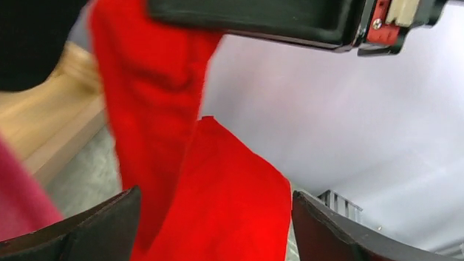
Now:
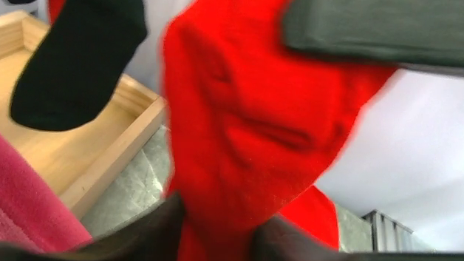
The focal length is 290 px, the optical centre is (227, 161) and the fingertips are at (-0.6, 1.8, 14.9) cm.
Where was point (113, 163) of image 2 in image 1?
[74, 136]
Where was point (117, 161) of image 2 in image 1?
[78, 135]
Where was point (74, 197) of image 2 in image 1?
[34, 166]
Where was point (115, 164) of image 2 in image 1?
[76, 138]
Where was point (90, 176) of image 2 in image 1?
[50, 147]
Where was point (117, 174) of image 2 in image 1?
[79, 148]
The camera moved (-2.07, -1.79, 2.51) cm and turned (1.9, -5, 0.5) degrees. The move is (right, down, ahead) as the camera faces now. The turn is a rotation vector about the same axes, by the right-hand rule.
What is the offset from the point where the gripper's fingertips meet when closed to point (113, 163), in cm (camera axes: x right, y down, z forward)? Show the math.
Match in image 1: (74, 136)
Lens distortion: small
Corrected for the turn = (74, 136) rotated by (-1.9, 5, -0.5) degrees = (105, 148)
Shift in y = 148 - 163 = -15 px
Pixels from centre = 148 - 161 = -13 px
Depth = (focal length × move down - pixels from centre × move ahead) / shift = (290 × (-1.79) - (-13) × 2.51) / (-15) = (-519.1 - (-32.63)) / (-15) = -486.47 / (-15) = 32.4 cm
Right of the camera = (x - centre x) × depth / focal length = (113 - 227) × 32.4 / 290 = -12.7 cm
Down from the camera = (y - centre y) × depth / focal length = (163 - 161) × 32.4 / 290 = 0.2 cm
Offset = (right, down, depth) - fingertips = (-12.7, 0.2, 32.4) - (-0.6, 1.8, 14.9) = (-12.1, -1.6, 17.5) cm
Between the fingers? no
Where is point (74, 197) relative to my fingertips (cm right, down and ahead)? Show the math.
Match in image 1: (34, 166)
Lens distortion: small
Corrected for the turn = (34, 166) rotated by (-1.9, 5, -0.5) degrees = (68, 177)
Shift in y = 177 - 197 = -20 px
Pixels from centre = 177 - 161 = 16 px
Depth = (focal length × move down - pixels from centre × move ahead) / shift = (290 × (-1.79) - 16 × 2.51) / (-20) = (-519.1 - 40.16) / (-20) = -559.26 / (-20) = 28.0 cm
Right of the camera ≈ -15.0 cm
Down from the camera ≈ 3.5 cm
Offset = (right, down, depth) - fingertips = (-15.0, 3.5, 28.0) - (-0.6, 1.8, 14.9) = (-14.4, 1.7, 13.1) cm
Between the fingers? no
